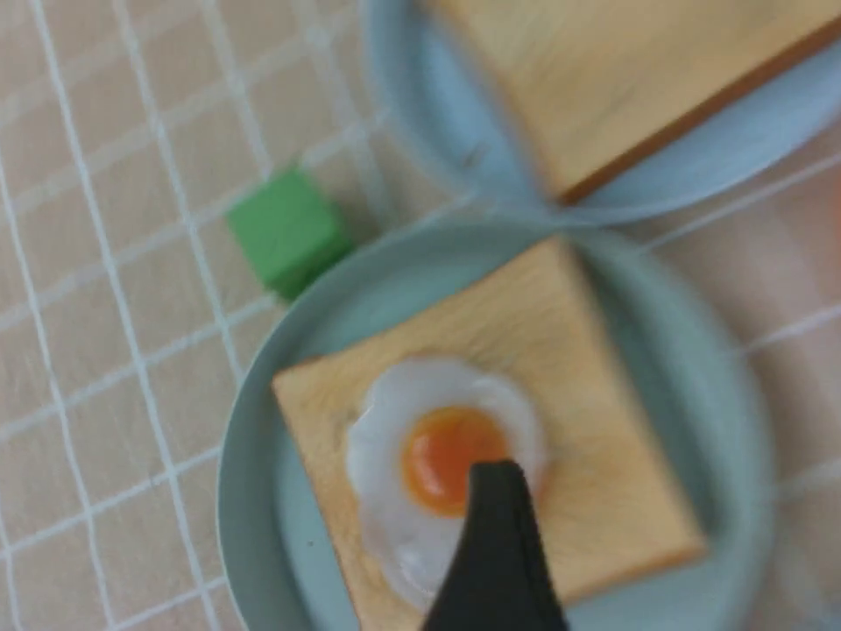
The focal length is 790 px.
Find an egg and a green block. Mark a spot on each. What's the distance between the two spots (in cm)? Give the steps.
Egg: at (448, 419), depth ≈ 27.6 cm
Green block: at (284, 222), depth ≈ 29.8 cm
Offset across the image ≈ 9.3 cm
Depth offset = 29.8 - 27.6 = 2.2 cm
Distance = √(offset across the image² + depth offset²) = √(9.3² + 2.2²) = 9.6 cm
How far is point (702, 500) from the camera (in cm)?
27.0
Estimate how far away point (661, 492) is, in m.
0.253
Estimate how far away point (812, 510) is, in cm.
26.8
